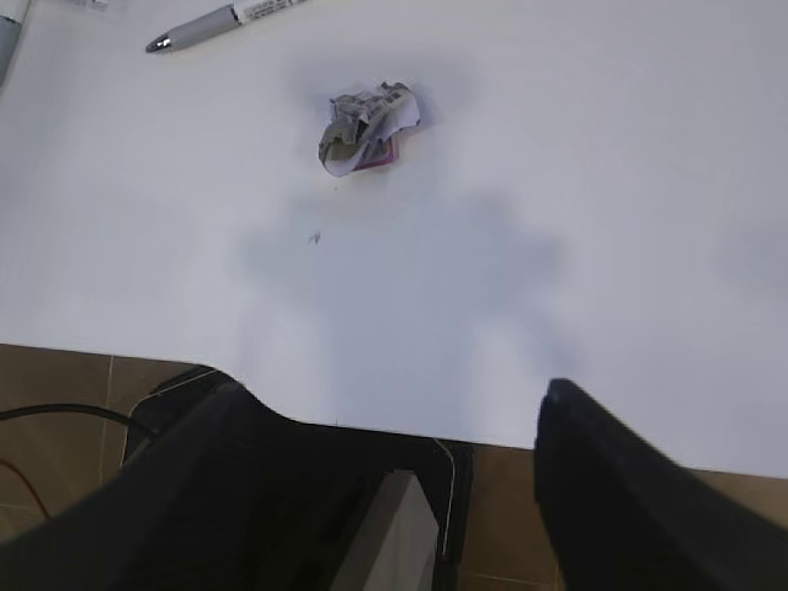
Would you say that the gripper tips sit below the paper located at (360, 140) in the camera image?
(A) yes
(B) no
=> (A)
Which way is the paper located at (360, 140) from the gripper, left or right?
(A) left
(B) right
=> (A)
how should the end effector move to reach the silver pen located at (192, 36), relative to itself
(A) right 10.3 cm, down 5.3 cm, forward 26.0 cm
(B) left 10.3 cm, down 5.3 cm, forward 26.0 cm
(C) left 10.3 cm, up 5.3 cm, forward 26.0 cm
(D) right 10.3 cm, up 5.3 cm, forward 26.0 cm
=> (C)
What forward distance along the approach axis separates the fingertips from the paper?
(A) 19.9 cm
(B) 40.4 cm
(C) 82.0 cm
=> (A)
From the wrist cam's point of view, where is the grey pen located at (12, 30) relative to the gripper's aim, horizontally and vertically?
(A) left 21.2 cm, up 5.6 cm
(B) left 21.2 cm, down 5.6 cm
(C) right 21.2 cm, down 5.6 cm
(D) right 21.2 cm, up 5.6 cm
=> (A)
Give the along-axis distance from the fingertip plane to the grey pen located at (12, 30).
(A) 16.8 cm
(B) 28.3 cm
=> (B)
